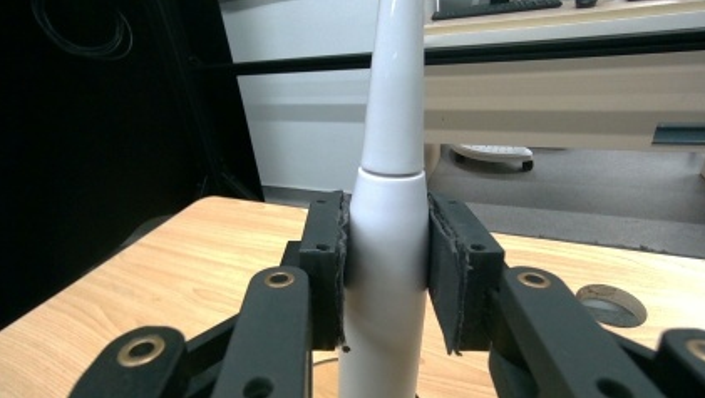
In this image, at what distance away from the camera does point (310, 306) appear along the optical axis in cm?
6.8

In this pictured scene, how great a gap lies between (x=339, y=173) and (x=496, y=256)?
1.49 m

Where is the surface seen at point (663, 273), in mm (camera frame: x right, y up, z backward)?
(281, -67, -326)

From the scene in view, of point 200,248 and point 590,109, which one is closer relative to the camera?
point 200,248

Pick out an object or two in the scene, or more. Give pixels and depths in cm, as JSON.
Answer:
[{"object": "thick white handle", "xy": [384, 250], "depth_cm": 9.1}]

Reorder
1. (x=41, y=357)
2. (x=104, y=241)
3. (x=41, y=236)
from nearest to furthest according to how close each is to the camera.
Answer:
(x=41, y=357), (x=41, y=236), (x=104, y=241)

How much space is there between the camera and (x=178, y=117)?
1.37 meters

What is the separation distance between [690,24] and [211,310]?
3.935ft

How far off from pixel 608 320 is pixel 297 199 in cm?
150.0

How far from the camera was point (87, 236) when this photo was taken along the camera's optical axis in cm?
115.2

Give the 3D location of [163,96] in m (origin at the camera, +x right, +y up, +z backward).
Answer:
(-0.687, 0.374, -1.312)

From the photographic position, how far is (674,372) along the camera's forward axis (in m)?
0.06

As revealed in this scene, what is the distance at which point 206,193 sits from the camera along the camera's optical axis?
1.48 m

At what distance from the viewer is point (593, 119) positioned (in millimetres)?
1105

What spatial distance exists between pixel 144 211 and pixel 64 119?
0.39 meters

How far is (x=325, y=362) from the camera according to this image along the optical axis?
29.0cm

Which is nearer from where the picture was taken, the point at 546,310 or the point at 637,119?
the point at 546,310

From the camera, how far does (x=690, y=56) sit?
3.102 ft
